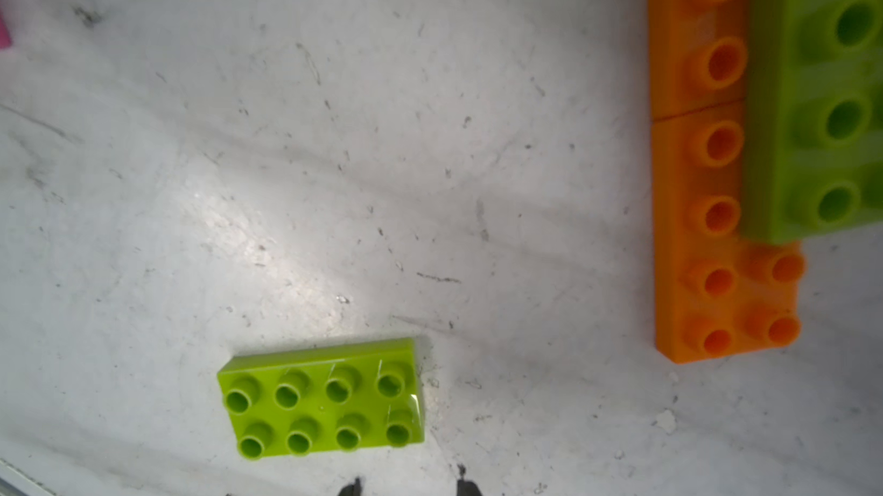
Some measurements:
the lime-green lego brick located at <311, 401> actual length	6.0cm
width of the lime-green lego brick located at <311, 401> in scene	3.2cm
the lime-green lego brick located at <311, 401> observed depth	11.6cm
